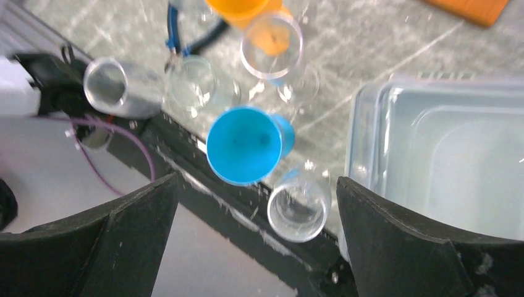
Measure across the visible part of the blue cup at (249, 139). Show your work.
Real size ≈ 8.9 cm
Edges: (217, 174), (272, 114)
Apparent size = √((272 − 217)² + (174 − 114)²) = 81 px
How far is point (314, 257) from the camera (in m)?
0.441
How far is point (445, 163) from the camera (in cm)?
19.8
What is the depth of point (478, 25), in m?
0.364
